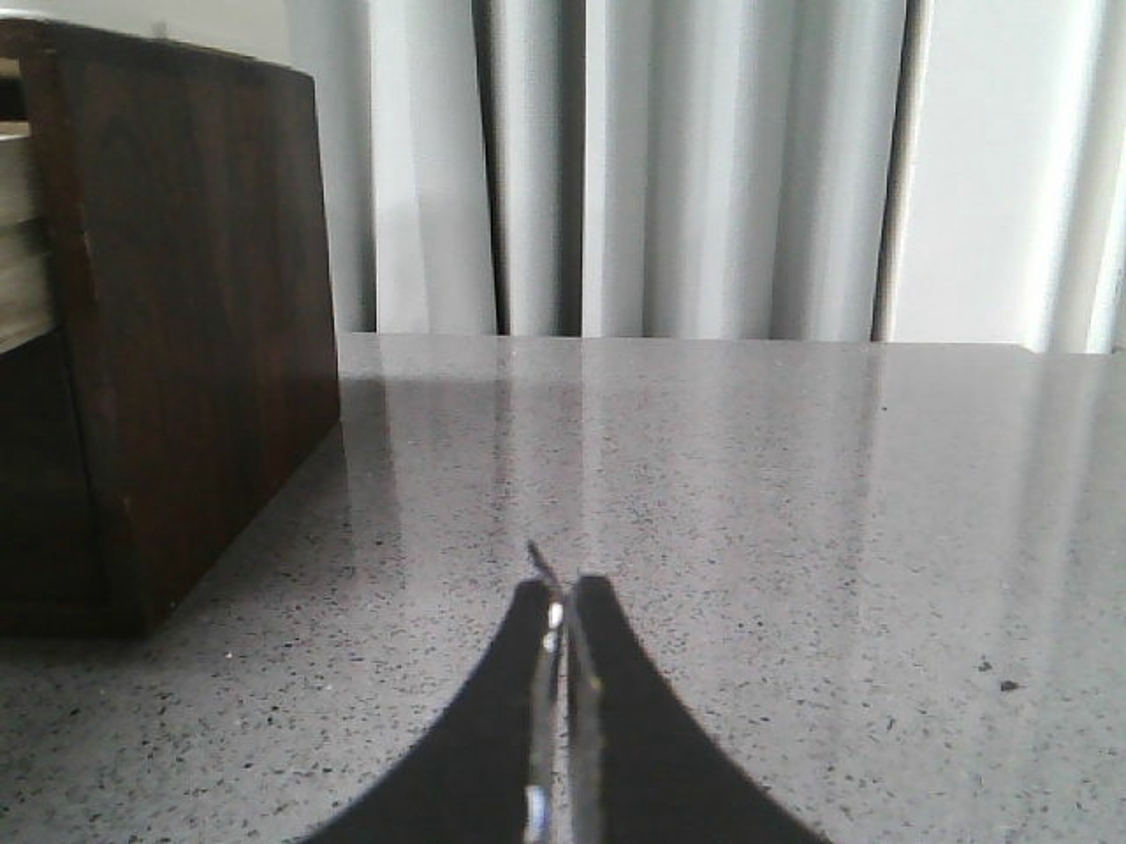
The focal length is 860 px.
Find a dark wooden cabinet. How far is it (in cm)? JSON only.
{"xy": [176, 317], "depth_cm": 32.8}
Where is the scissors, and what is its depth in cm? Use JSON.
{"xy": [542, 560], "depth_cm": 37.5}
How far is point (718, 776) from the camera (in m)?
0.072
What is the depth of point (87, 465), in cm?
29.5
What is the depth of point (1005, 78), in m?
0.663
